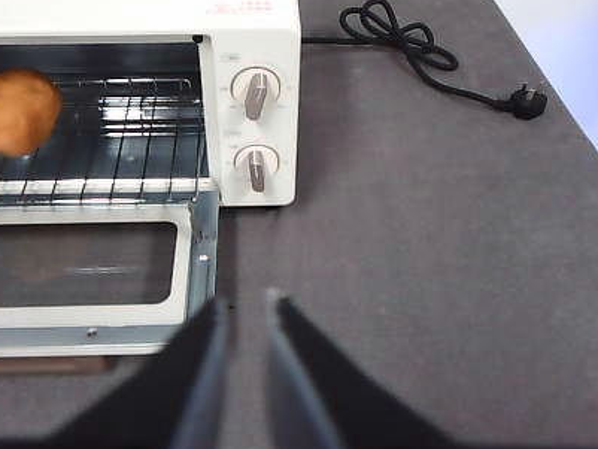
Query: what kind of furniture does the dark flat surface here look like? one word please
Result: table
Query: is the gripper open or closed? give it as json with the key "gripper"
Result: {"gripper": "open"}
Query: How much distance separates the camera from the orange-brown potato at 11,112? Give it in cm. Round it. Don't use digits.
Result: Forty-nine centimetres
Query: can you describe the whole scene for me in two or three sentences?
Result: a white toaster oven with its door folded down sits on a dark grey surface, with a rounded orange-brown item at the left by its wire rack. two knobs are on the oven's front, and its black cord is bundled up behind it with the plug lying loose. blurry dark gripper fingers poke in from the bottom of the view.
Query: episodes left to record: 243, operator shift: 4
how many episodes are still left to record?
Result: there are 243 episodes left to record.
